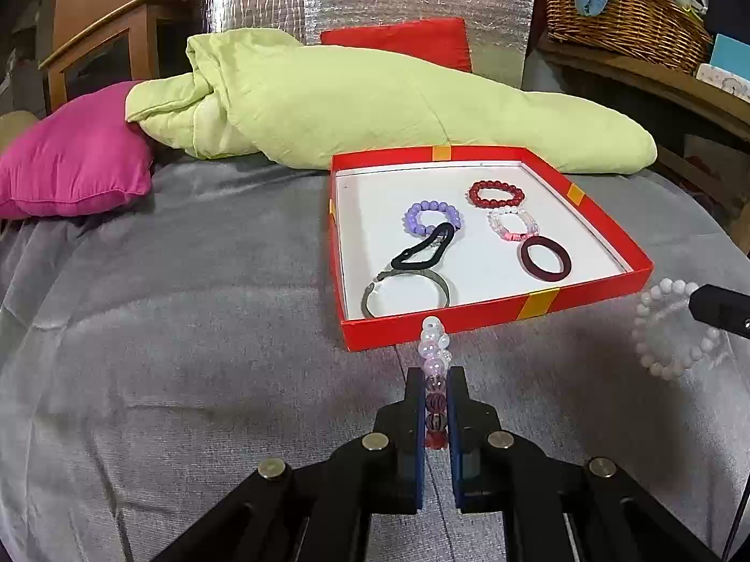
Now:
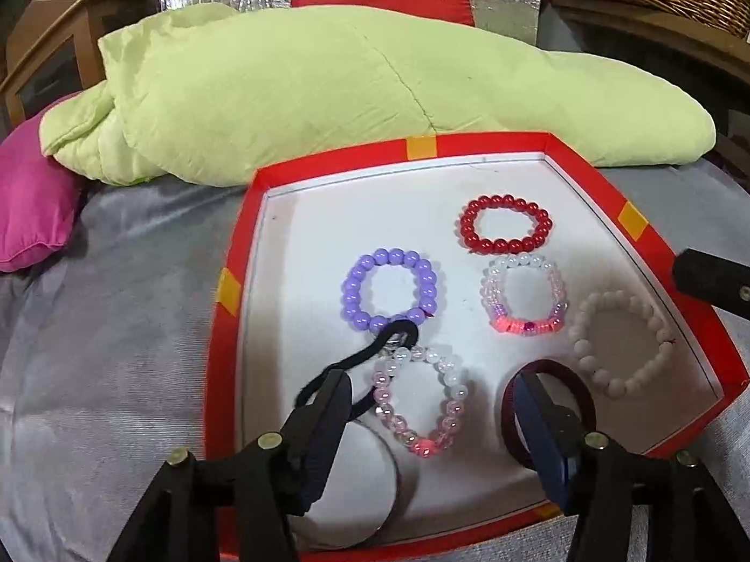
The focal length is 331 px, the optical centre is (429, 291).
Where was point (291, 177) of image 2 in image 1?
[356, 163]
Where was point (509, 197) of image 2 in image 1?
[498, 182]
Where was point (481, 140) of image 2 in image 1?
[480, 150]
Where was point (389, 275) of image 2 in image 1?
[430, 215]
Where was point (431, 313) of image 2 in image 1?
[459, 228]
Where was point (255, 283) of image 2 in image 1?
[340, 218]
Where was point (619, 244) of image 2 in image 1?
[566, 207]
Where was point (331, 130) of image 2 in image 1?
[384, 136]
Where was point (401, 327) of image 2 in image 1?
[445, 227]
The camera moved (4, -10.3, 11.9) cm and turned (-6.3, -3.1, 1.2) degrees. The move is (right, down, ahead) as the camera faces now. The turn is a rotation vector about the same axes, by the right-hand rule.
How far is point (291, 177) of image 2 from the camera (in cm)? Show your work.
Same point in image 1: (356, 163)
Lens distortion: too large to triangulate
Depth by eye: about 24.7 cm
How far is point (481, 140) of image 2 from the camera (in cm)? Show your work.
Same point in image 1: (480, 150)
Lens distortion: too large to triangulate
Depth by eye: about 26.6 cm
